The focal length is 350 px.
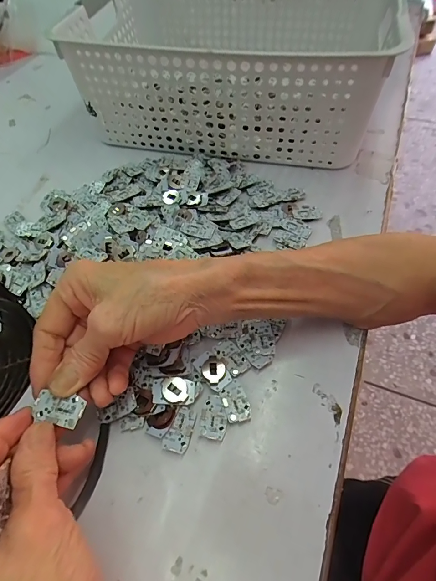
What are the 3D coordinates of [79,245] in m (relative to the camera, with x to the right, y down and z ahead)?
(-0.125, -0.041, 0.315)

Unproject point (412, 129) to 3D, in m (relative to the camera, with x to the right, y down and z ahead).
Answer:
(1.023, -0.851, 1.873)

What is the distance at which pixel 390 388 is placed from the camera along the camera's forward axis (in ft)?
3.519

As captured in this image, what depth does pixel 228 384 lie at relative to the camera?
25.9 cm

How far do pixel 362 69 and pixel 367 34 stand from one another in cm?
28.3

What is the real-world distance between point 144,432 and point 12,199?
0.308 meters

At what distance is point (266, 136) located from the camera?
14.89 inches

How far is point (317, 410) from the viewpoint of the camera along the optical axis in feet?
0.834

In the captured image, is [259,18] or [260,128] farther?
[259,18]

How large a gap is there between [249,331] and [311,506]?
0.119 m

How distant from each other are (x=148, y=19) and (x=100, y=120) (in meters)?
0.227

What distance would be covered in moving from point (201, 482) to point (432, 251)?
22.9 centimetres

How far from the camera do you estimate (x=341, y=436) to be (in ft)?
0.799

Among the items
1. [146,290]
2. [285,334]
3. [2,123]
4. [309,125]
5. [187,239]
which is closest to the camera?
[146,290]

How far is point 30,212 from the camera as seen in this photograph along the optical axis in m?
0.376

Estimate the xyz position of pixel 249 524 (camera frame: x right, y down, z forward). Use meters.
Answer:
(0.019, 0.139, 0.217)

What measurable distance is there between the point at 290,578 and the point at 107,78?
0.441 metres

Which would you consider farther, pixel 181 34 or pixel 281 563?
pixel 181 34

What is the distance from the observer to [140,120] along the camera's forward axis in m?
0.397

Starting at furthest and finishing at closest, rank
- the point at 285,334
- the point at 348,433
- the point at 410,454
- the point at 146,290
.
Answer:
the point at 410,454 > the point at 285,334 > the point at 348,433 > the point at 146,290

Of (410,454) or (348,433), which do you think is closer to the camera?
(348,433)

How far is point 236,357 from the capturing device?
0.893 ft

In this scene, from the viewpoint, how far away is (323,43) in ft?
1.748
